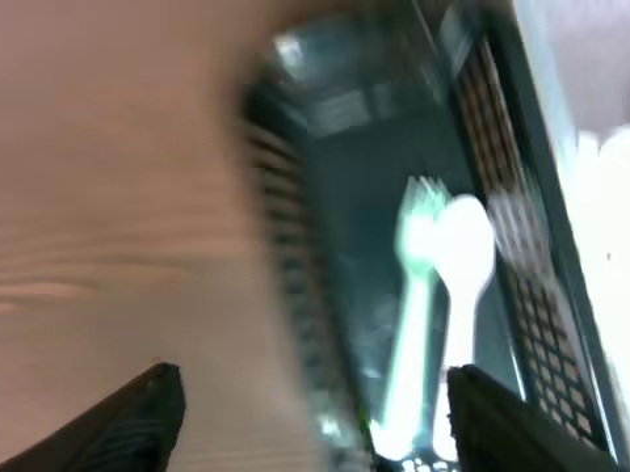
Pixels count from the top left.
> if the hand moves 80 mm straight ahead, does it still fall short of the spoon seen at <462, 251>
yes
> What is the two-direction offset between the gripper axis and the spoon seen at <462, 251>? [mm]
right: 92 mm, then down: 48 mm
